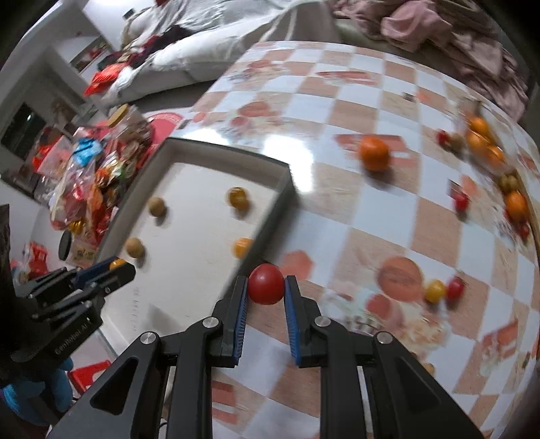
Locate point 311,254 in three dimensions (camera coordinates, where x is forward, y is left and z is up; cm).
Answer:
(19.4, -4.4, -2.3)

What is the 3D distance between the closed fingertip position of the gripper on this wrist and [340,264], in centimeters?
8.8

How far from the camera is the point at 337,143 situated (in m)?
0.227

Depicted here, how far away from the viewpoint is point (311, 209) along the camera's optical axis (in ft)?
0.685

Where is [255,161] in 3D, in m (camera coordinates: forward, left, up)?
(0.218, 0.010, 0.075)

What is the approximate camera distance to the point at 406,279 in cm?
16.0

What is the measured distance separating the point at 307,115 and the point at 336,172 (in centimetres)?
10.5

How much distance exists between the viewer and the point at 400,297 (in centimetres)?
15.7

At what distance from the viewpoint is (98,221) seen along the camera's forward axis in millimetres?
500

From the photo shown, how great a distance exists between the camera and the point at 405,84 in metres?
0.233

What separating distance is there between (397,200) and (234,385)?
0.256 m

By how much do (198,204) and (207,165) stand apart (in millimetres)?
60

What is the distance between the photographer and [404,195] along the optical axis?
18.5 cm

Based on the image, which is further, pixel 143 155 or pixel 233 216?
pixel 143 155

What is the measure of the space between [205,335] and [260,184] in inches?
7.42

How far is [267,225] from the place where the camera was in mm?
190

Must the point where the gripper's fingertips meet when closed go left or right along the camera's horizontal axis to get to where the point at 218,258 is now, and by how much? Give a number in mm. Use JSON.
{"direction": "left", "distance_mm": 49}

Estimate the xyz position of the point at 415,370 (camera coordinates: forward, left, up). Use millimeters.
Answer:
(43, -50, -47)

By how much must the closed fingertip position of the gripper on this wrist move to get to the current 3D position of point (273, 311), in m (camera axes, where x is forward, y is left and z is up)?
(0.057, -0.007, -0.039)

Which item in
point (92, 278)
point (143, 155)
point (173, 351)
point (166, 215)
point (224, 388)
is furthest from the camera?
point (143, 155)

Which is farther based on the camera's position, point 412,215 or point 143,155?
point 143,155

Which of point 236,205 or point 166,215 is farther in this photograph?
point 166,215

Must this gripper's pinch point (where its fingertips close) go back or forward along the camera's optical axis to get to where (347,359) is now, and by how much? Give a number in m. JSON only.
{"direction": "back", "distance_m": 0.076}

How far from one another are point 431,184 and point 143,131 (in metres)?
0.864

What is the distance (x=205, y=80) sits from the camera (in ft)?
3.717

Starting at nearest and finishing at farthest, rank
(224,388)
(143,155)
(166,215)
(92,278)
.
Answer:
(92,278) < (224,388) < (166,215) < (143,155)

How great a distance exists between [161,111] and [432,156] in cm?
183.5
